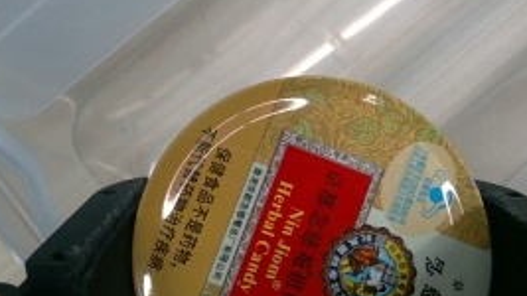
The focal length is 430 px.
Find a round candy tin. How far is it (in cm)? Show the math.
Position in the image: (310, 247)
Endpoints: (135, 244), (488, 244)
Span in pixels = 488 - 135 = 353 px
Actual span ≈ 6.6 cm
Distance = focal length · actual span / span in pixels = 430 · 6.6 / 353 = 8.0 cm
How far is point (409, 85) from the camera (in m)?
0.22
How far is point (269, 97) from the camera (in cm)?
8.1
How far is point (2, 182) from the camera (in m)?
0.22
